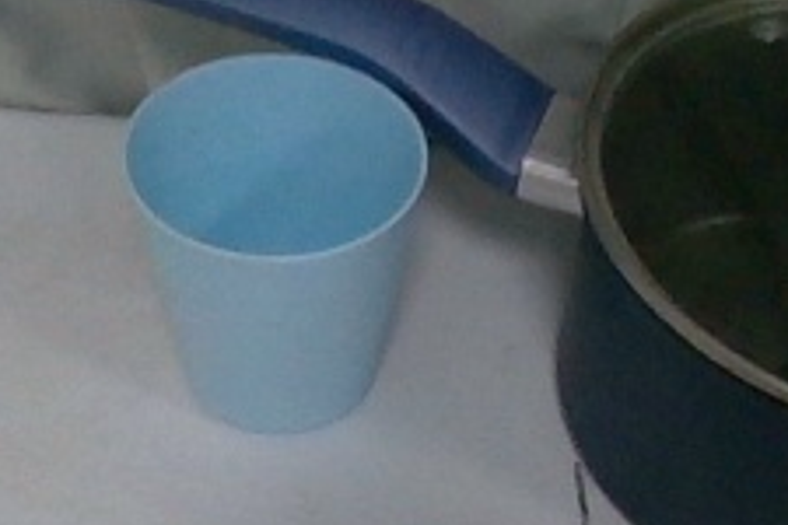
Length of the light blue cup @ (274,169), in inches? No need to be exact. Reply in plain English.
Answer: Probably 4 inches.
How wide must the gripper open to fit around the light blue cup @ (274,169), in inches? No need to be exact. Reply in plain English.
Answer: About 3 inches, judging by the image.
Depth reading at the light blue cup @ (274,169), in inches? No need to be exact. Reply in plain English.
Answer: It's 16 inches away.
